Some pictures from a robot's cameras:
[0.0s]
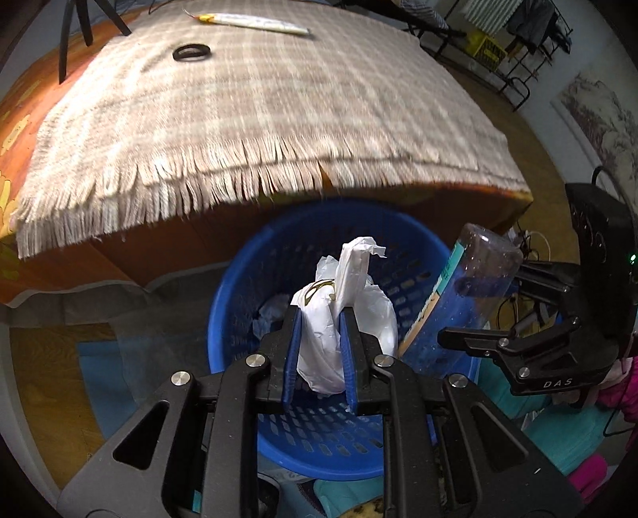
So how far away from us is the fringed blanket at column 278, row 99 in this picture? about 17.3 cm
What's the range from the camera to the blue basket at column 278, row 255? about 21.4 cm
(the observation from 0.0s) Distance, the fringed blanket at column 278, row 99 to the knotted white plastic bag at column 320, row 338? about 18.1 cm
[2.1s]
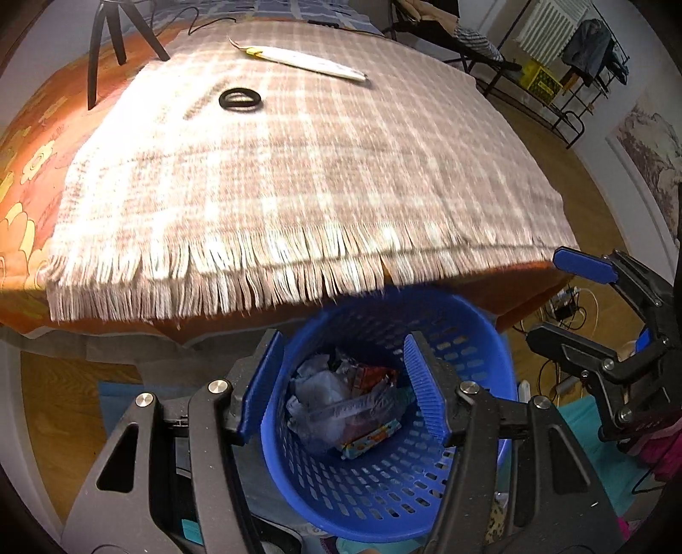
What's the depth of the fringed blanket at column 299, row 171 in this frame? about 18.7 cm
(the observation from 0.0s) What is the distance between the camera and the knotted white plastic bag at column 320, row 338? about 11.4 cm
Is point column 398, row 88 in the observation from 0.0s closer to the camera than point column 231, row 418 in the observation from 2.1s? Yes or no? no
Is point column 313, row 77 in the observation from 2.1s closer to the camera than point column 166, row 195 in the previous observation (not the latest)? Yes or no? no
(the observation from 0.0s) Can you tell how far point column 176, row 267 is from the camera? about 23.6 cm
